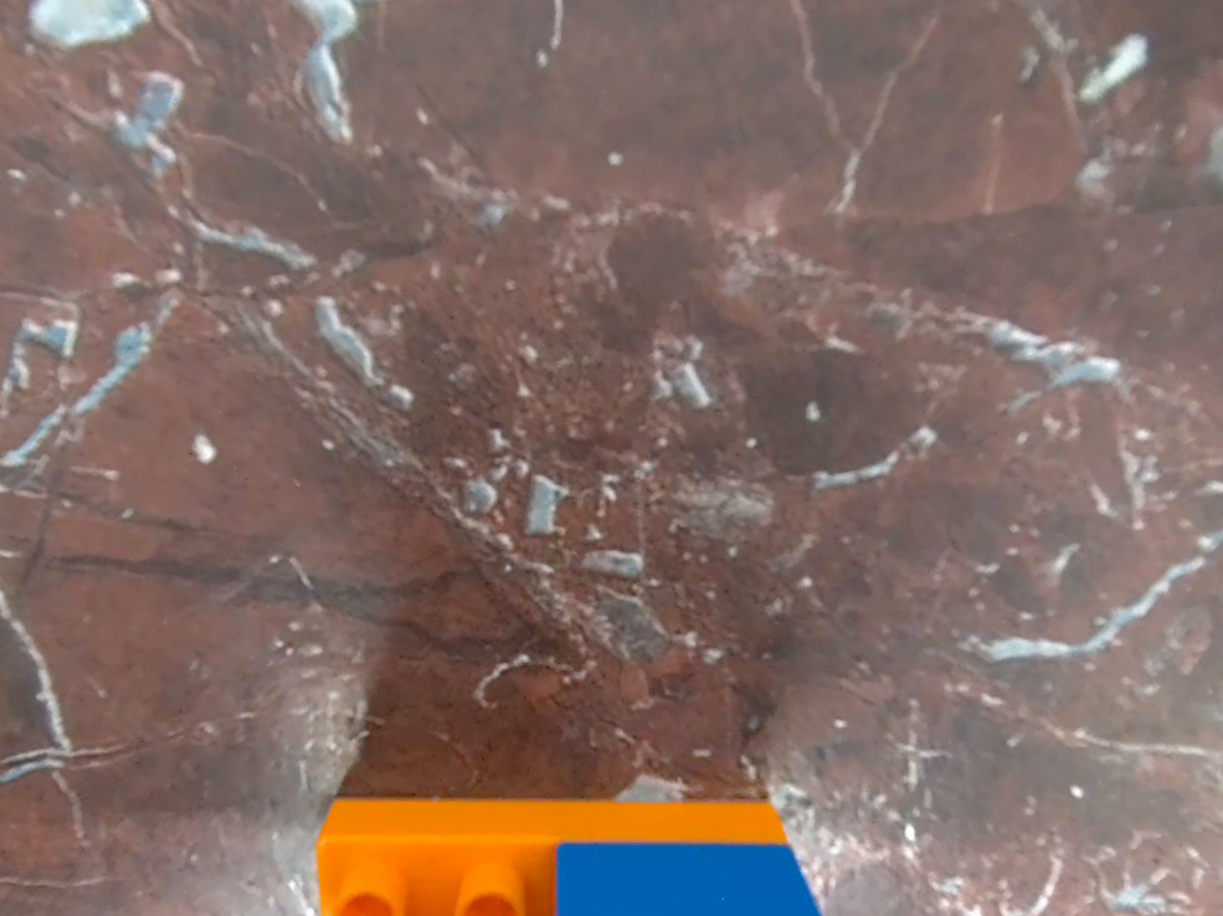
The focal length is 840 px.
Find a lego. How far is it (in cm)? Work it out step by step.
Position in the image: (643, 898)
Opposite edges: (556, 897), (812, 897)
Apparent size = 812 - 556 = 256 px
True size ≈ 3.1 cm
Distance from the camera = focal length × true size / apparent size = 840 × 3.1 / 256 = 10.2 cm
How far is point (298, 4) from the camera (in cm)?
9.5
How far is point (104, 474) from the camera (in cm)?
10.9
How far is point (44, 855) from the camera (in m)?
0.124
